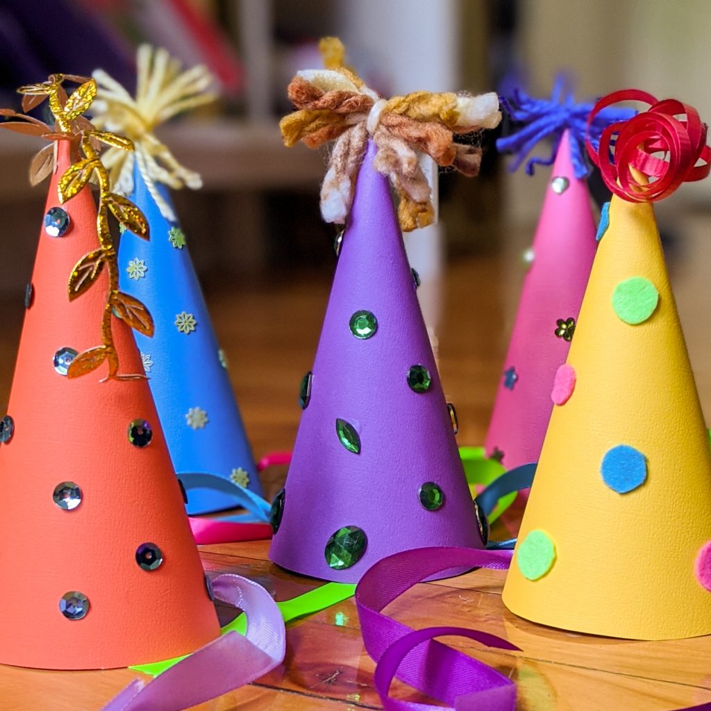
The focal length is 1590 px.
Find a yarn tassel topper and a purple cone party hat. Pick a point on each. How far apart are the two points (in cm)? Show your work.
Yarn tassel topper: pixel (388, 130), depth ~ 50.4 cm
Purple cone party hat: pixel (376, 337), depth ~ 51.2 cm
Gap across the image ~ 6.5 cm
Depth gap = 51.2 - 50.4 = 0.8 cm
Total distance = sqrt(gap across the image**2 + depth gap**2) = sqrt(6.5**2 + 0.8**2) = 6.5 cm
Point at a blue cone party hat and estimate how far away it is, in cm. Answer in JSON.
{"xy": [176, 294], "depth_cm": 58.8}
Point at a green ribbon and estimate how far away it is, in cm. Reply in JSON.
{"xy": [285, 608], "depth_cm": 48.6}
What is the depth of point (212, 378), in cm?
59.4
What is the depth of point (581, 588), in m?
0.463
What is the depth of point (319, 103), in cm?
50.1
